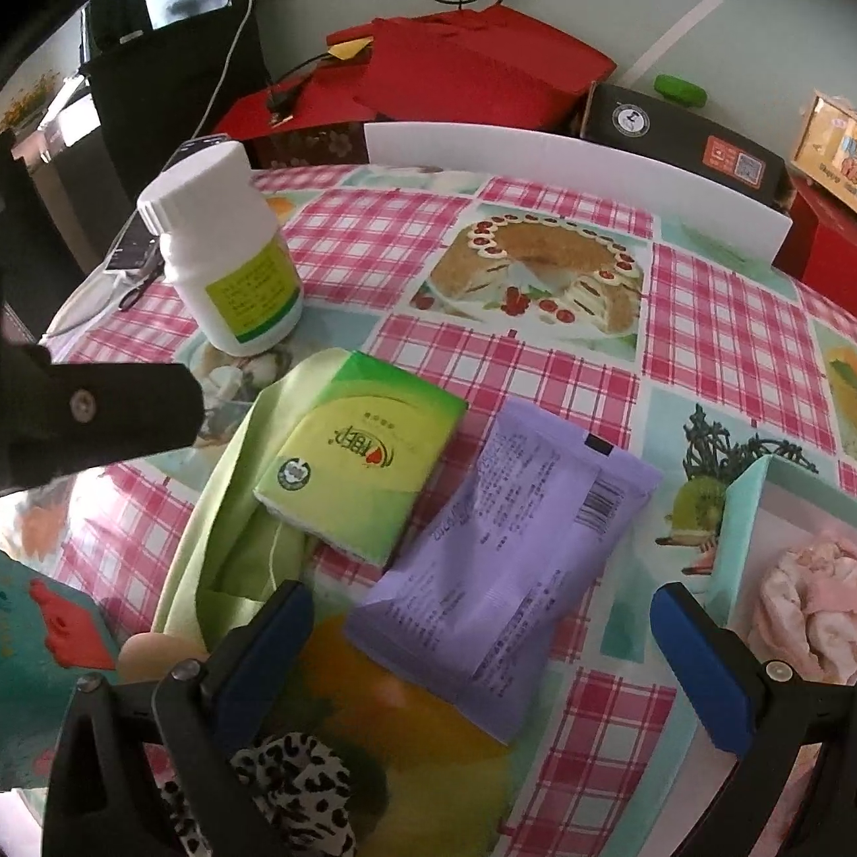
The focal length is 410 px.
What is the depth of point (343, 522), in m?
0.113
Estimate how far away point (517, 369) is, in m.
0.170
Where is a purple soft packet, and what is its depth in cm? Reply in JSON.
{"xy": [465, 611], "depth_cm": 10.8}
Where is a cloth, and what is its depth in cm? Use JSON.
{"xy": [297, 780], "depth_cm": 7.5}
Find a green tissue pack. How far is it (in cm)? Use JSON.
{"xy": [348, 474], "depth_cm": 11.9}
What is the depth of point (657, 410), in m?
0.161
